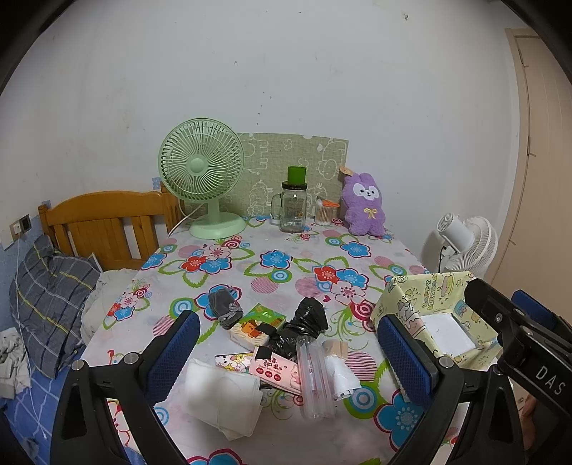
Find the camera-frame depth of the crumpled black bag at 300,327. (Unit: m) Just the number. 0.294
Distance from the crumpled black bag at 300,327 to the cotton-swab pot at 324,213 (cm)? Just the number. 46.6
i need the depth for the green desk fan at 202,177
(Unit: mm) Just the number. 466
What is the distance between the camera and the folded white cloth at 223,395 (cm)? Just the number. 18.3
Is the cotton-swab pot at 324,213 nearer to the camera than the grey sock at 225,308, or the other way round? grey sock
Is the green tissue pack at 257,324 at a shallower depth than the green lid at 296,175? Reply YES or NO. YES
